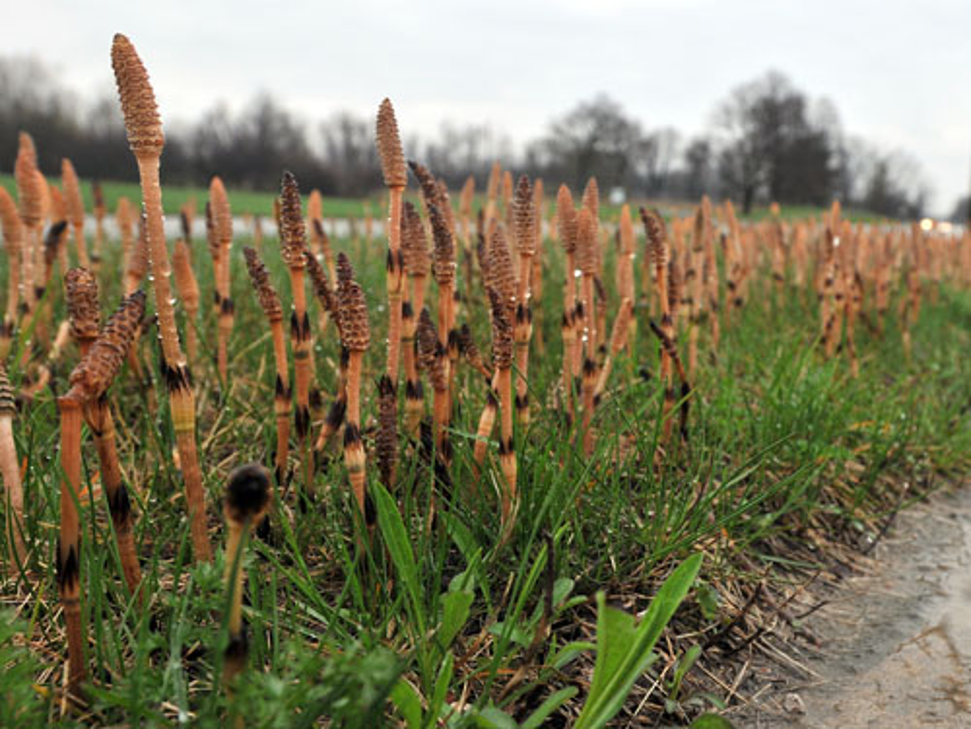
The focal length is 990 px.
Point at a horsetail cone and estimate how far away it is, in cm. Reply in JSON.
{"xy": [162, 271], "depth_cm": 32.9}
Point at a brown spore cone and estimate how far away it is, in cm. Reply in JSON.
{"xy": [136, 98], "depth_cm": 31.1}
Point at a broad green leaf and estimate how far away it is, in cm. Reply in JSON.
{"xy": [399, 551], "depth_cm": 35.7}
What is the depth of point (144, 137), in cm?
31.4
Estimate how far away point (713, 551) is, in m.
0.460
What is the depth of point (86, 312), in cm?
30.1
